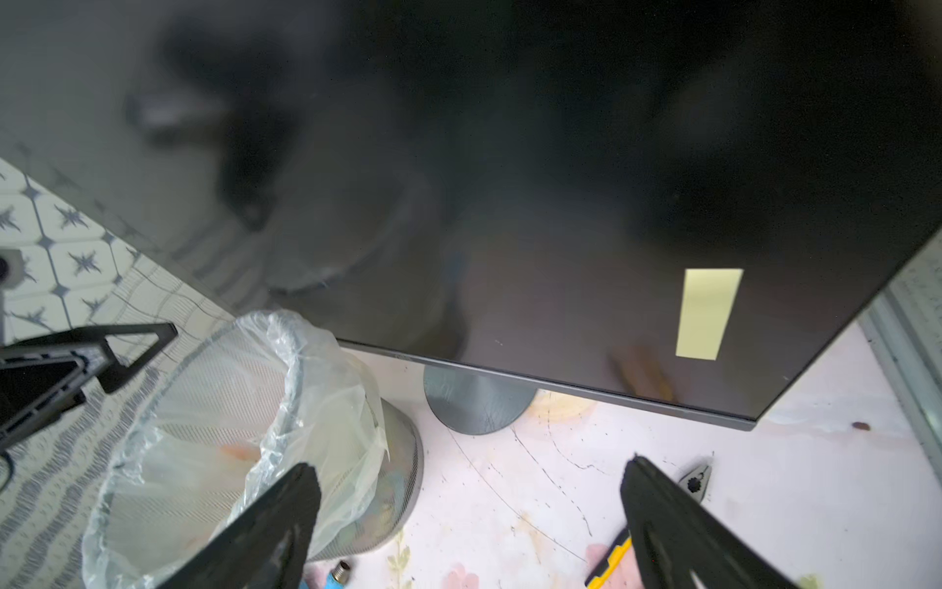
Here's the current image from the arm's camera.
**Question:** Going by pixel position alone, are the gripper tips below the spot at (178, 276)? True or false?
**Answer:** True.

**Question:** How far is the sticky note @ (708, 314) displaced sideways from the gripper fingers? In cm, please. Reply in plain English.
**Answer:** Close to 11.7 cm to the right.

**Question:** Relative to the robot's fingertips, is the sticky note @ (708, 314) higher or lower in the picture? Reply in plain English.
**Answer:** In the picture, the sticky note @ (708, 314) appears higher than the robot's fingertips.

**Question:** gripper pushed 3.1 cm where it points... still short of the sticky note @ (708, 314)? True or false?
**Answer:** true

